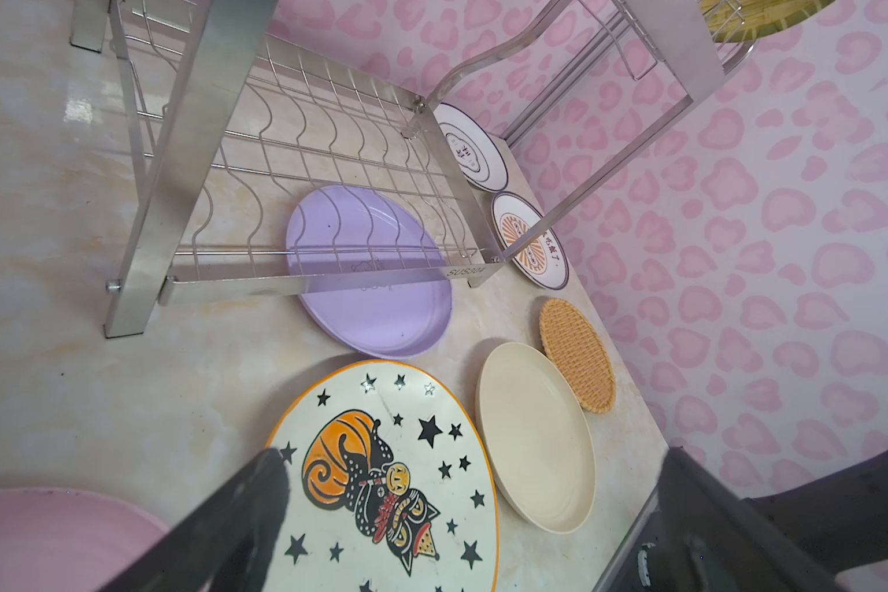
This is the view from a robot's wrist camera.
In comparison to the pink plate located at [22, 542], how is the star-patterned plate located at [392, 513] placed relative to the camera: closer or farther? Farther
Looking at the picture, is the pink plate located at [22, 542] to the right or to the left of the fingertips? Left
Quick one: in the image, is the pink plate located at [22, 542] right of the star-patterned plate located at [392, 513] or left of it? Left
